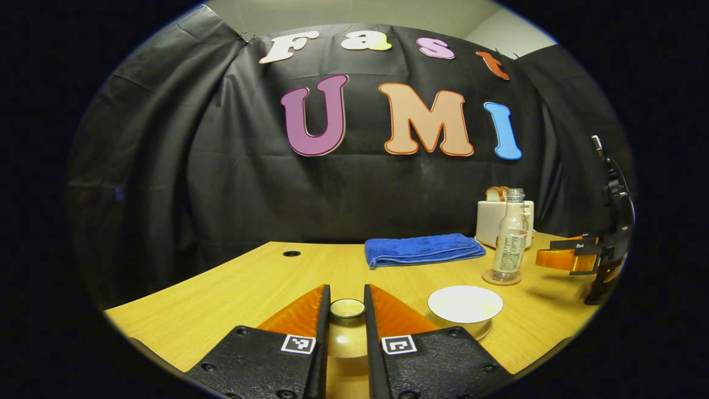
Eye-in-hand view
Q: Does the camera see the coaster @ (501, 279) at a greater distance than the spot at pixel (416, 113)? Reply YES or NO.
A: NO
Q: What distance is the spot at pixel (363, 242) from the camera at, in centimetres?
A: I'd say 67.7cm.
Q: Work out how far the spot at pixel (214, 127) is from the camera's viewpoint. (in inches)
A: Close to 20.4in.
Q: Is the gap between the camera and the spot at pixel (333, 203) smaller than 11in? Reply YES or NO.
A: NO
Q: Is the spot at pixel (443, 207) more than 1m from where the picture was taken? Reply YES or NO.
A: NO
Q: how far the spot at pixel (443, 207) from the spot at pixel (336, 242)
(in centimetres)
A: Best guess: 41.3cm.
